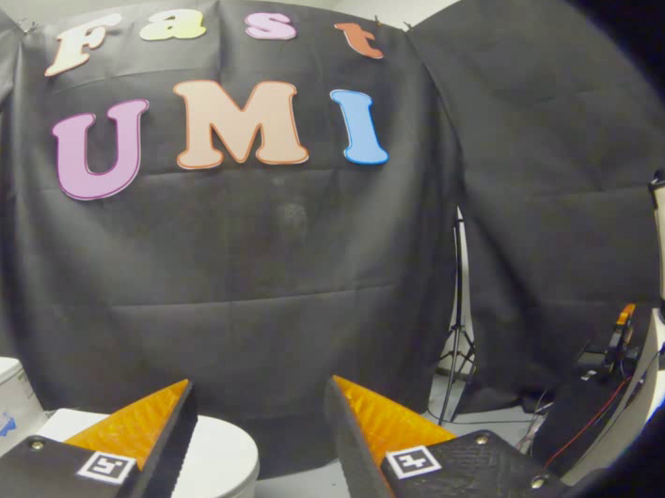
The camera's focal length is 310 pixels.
Q: Can you tell how far the spot at pixel 391,376 is from the camera?
A: 85.9 cm
Q: How far back is the spot at pixel 229,54 relative to the spot at pixel 155,378, as seen by the camera?
A: 16.6 cm
Q: What's the depth of the spot at pixel 159,213 in this frame?
A: 67.5 cm
Q: Is the spot at pixel 514,351 or the spot at pixel 375,69 the nearer one?
A: the spot at pixel 514,351
Q: How far off is the spot at pixel 375,69 from the spot at pixel 514,351?
A: 126.4 cm
Q: Kindly provide the distance between the spot at pixel 509,391 and the spot at pixel 391,376.
A: 47.3 cm
Q: I want to know how far the spot at pixel 509,391 is from the camera.
A: 84.3 cm
Q: If you measured straight from the spot at pixel 155,378 to the spot at pixel 159,213 with a ruler, what would you get?
A: 49.1 cm
